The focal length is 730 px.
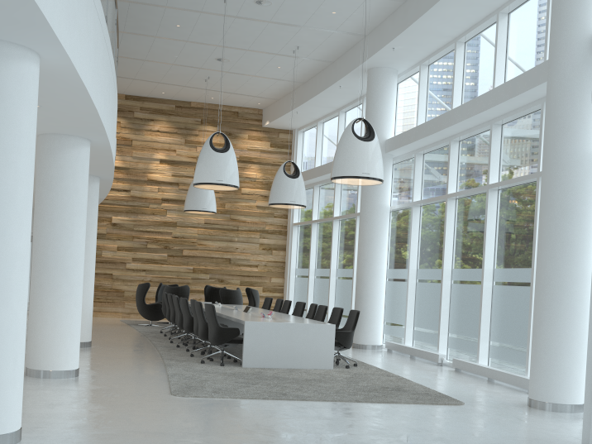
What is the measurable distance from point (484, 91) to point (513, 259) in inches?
130

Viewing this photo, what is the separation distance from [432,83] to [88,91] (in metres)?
9.81

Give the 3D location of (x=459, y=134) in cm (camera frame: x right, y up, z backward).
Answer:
(300, 159, -1376)

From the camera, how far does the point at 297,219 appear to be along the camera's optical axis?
23.0m

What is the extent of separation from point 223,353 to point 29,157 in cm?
644

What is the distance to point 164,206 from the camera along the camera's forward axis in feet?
73.2

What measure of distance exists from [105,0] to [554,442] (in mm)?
6846

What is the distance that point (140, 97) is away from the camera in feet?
73.4

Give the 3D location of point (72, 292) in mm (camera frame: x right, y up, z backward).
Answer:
(-2870, -899, -9291)

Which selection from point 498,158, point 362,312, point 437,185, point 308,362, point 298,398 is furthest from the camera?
point 362,312

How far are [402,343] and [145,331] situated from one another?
19.9 ft

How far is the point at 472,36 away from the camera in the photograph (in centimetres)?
1395

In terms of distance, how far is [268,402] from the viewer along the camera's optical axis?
8271mm

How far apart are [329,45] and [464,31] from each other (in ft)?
12.2

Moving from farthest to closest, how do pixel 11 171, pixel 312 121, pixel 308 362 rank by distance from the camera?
pixel 312 121
pixel 308 362
pixel 11 171

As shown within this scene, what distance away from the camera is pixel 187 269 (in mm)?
22348

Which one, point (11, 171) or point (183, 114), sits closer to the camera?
point (11, 171)

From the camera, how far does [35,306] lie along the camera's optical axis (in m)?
9.18

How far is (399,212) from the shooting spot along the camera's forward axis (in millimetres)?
16571

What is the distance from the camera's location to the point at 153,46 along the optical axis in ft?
57.5

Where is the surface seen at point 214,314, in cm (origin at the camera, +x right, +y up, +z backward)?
(-127, -145, -1136)

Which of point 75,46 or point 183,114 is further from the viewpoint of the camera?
point 183,114

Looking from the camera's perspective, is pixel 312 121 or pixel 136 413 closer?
pixel 136 413
